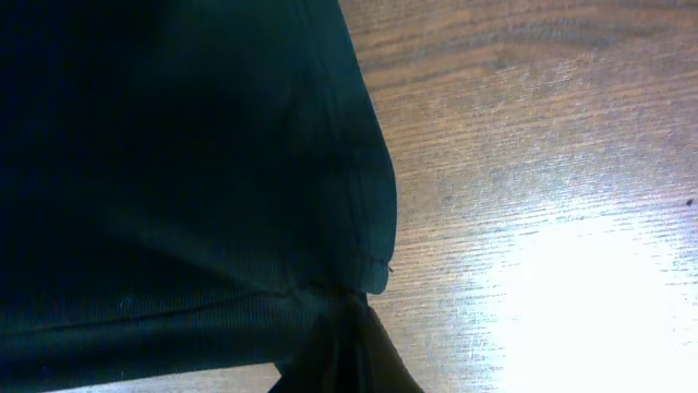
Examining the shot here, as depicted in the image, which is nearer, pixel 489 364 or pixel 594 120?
pixel 594 120

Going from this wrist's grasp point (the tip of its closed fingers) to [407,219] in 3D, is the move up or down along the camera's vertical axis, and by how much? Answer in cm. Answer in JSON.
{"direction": "up", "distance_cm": 2.3}

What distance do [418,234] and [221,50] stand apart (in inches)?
5.06

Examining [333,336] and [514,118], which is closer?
[333,336]

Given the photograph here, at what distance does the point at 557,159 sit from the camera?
0.160m

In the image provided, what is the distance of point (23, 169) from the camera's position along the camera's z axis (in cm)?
18.3

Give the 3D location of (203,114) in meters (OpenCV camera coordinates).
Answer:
(-0.071, -0.040, 0.175)

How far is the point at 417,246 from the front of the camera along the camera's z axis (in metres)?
0.174

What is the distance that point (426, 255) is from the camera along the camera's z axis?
17.4 cm

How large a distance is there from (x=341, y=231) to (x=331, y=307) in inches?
1.46

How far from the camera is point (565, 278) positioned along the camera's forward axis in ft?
0.550

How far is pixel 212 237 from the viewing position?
180 mm

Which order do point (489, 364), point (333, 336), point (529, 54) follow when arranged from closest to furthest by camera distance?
point (333, 336) < point (529, 54) < point (489, 364)

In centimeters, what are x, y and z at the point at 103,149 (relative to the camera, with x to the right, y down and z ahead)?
(-12.5, -2.4, 18.1)

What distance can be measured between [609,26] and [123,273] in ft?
0.850

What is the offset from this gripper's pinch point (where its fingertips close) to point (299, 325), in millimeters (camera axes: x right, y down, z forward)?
(-23, 32, 85)

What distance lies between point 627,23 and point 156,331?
0.879ft

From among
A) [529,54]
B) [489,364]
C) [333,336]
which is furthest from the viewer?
[489,364]

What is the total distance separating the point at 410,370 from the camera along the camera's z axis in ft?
0.602

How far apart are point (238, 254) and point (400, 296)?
8.5 cm

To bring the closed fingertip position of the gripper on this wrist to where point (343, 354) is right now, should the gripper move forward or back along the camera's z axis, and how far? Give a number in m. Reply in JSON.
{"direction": "back", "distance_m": 0.024}

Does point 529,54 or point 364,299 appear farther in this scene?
point 364,299

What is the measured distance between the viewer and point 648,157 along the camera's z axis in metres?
0.156

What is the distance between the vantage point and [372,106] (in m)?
0.166

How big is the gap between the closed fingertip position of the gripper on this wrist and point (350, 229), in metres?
0.083

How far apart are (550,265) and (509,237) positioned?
24mm

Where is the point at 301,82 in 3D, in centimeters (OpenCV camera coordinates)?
(-2.1, -5.3, 16.6)
